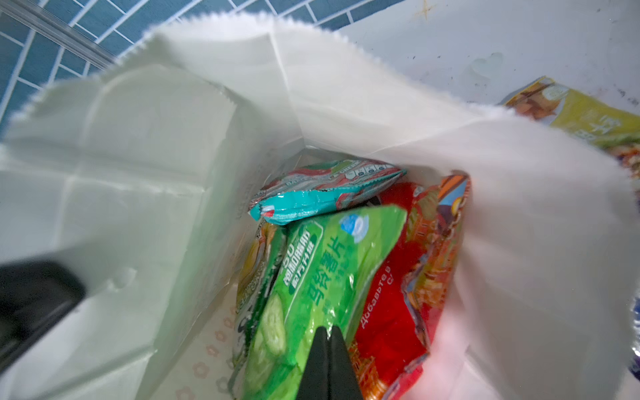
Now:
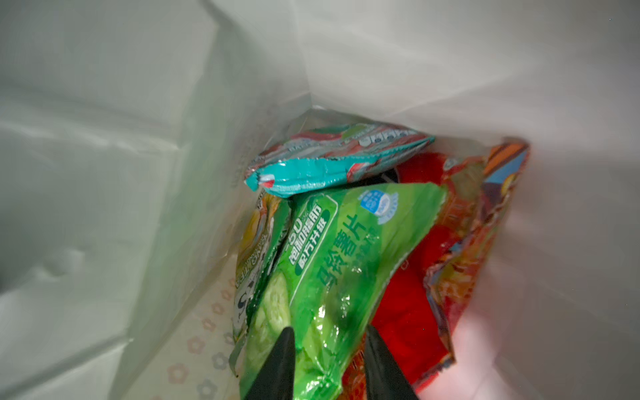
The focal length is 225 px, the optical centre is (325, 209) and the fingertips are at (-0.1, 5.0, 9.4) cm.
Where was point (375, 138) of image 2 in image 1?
[358, 172]
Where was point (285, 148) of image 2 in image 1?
[283, 183]
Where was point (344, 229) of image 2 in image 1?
[328, 249]
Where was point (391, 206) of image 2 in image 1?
[364, 227]
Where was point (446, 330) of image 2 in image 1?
[422, 329]
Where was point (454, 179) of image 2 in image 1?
[420, 203]
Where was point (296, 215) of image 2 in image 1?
[289, 241]
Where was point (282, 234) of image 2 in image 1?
[278, 259]
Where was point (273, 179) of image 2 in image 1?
[273, 209]
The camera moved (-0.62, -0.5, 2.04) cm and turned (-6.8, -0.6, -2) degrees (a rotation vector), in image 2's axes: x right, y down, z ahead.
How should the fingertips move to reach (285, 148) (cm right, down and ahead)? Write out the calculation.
Match in image 1: (283, 183)
Lens distortion: small
Corrected for the turn = (283, 183) rotated by (6.8, 0.6, 2) degrees = (286, 154)
Disparity in y = 154 - 148 = 6 px, too small to triangulate
Estimated depth: about 16.2 cm
Right of the camera: about -2.9 cm
Down from the camera: about -4.1 cm
From the fingertips = (right, down, depth) - fingertips = (-2.9, -4.1, 16.2) - (-0.1, 5.0, 9.4) = (-2.8, -9.1, 6.8) cm
Between the fingers? no
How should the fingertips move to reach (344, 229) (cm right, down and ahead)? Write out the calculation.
Match in image 1: (328, 249)
Lens distortion: small
Corrected for the turn = (328, 249) rotated by (6.8, 0.6, 2) degrees = (329, 222)
Disparity in x = 329 - 344 = -15 px
Pixels from centre = 329 - 325 = 4 px
Depth = (focal length * move right - pixels from centre * move ahead) / disparity = (225 * (-0.62) - 4 * 2.04) / (-15) = (-139.5 - 8.16) / (-15) = -147.66 / (-15) = 9.8 cm
Right of the camera = (x - centre x) * depth / focal length = (344 - 325) * 9.8 / 225 = 0.8 cm
Down from the camera = (y - centre y) * depth / focal length = (229 - 209) * 9.8 / 225 = 0.9 cm
From the fingertips = (right, down, depth) - fingertips = (0.8, 0.9, 9.8) - (-0.1, 5.0, 9.4) = (0.9, -4.1, 0.4) cm
Between the fingers? no
